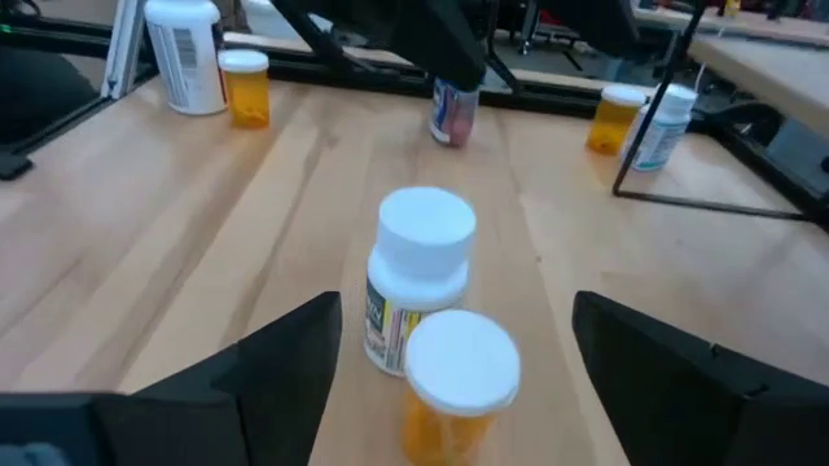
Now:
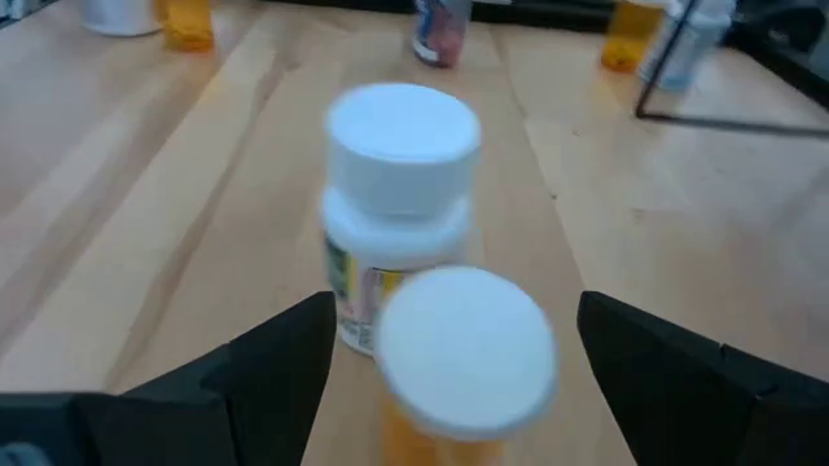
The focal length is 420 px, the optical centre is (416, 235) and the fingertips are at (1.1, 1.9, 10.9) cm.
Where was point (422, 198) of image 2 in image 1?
[437, 265]
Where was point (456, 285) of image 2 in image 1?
[457, 322]
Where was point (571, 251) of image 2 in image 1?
[549, 303]
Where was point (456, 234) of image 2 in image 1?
[459, 288]
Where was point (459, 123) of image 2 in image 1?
[462, 218]
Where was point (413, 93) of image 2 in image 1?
[433, 196]
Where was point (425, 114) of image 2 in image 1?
[442, 210]
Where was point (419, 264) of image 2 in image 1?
[432, 308]
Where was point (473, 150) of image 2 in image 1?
[472, 233]
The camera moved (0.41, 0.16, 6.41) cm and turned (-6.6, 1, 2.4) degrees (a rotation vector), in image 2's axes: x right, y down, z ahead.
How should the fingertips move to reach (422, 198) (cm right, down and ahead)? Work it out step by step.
Match in image 1: (437, 265)
Lens distortion: small
Without the rotation = (437, 265) rotated by (6.6, -1, -2.4) degrees = (430, 216)
Disparity in y = 216 - 198 = 18 px
Pixels from centre = 216 - 235 = -19 px
Depth = (focal length * move down - pixels from centre * move ahead) / disparity = (420 * 0.16 - (-19) * 6.41) / 18 = (67.2 - (-121.79)) / 18 = 188.99 / 18 = 10.5 cm
Right of the camera = (x - centre x) * depth / focal length = (422 - 416) * 10.5 / 420 = 0.1 cm
Down from the camera = (y - centre y) * depth / focal length = (198 - 235) * 10.5 / 420 = -0.9 cm
From the fingertips = (right, down, depth) - fingertips = (0.1, -0.9, 10.5) - (1.1, 1.9, 10.9) = (-1.0, -2.8, -0.4) cm
Would the fingertips close on that exact spot? no
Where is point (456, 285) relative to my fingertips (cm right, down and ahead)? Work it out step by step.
Match in image 1: (457, 322)
Lens distortion: small
Without the rotation = (457, 322) rotated by (6.6, -1, -2.4) degrees = (452, 271)
Disparity in y = 271 - 285 = -14 px
Pixels from centre = 271 - 235 = 36 px
Depth = (focal length * move down - pixels from centre * move ahead) / disparity = (420 * 0.16 - 36 * 6.41) / (-14) = (67.2 - 230.76) / (-14) = -163.56 / (-14) = 11.7 cm
Right of the camera = (x - centre x) * depth / focal length = (456 - 416) * 11.7 / 420 = 1.1 cm
Down from the camera = (y - centre y) * depth / focal length = (285 - 235) * 11.7 / 420 = 1.4 cm
From the fingertips = (right, down, depth) - fingertips = (1.1, 1.4, 11.7) - (1.1, 1.9, 10.9) = (0.0, -0.5, 0.8) cm
Would the fingertips close on that exact spot? maybe
